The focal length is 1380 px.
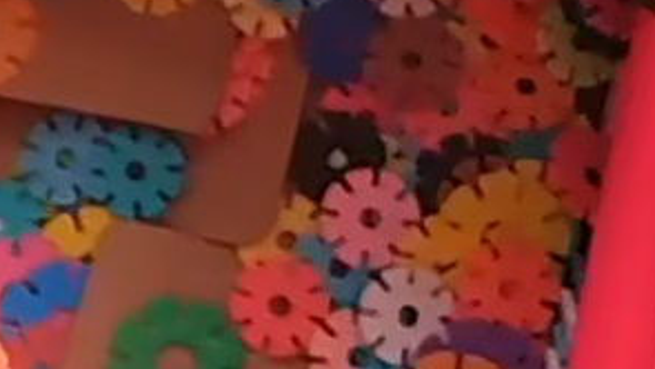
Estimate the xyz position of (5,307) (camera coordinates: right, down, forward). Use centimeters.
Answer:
(-10.3, 4.0, 44.6)

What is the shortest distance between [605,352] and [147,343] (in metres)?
0.16

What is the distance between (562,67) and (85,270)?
16.9cm

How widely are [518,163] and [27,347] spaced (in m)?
0.17

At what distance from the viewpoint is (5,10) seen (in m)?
0.47

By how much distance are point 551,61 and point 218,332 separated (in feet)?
0.46

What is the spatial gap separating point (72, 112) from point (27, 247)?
47 mm

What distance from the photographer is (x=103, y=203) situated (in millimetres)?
456

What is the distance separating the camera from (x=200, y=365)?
44.4cm

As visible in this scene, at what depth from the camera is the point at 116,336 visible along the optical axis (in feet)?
1.46

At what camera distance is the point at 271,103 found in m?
0.46

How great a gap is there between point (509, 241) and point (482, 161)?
0.03 meters

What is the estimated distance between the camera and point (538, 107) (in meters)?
0.44

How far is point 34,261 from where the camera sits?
0.45 metres

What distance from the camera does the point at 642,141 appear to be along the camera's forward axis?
0.35 metres

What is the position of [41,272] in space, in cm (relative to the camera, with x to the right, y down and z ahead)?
(-9.3, 2.8, 45.1)

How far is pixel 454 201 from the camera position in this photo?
0.44 metres

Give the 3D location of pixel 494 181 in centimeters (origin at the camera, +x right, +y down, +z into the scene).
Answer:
(5.3, -0.1, 43.6)
